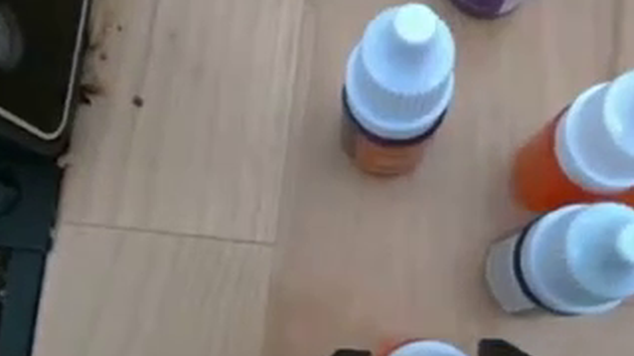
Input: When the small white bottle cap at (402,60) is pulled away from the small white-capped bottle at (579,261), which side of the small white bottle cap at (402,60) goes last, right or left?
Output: right
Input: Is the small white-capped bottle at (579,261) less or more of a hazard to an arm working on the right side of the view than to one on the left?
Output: more
